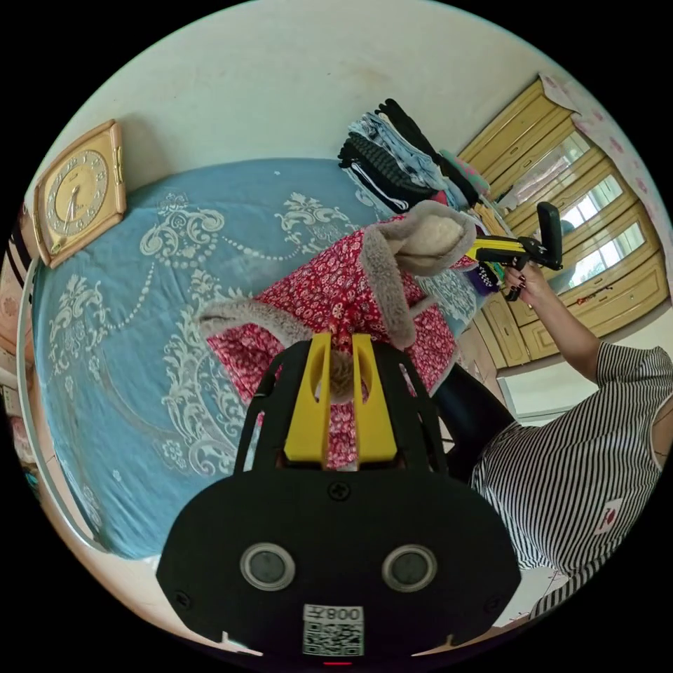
Query: Farther one, the spot at pixel (337, 188) or the spot at pixel (260, 197)?
Result: spot at pixel (337, 188)
Query: what depth is the spot at pixel (260, 254) at
Use cm. Digits only.
Result: 50.0
Query: does the camera sit more than 90cm from the spot at pixel (437, 376)
True or false?
Result: False
Query: Estimate how far from the lens the spot at pixel (299, 214) is. Use cm. Digits only.
Result: 59.6
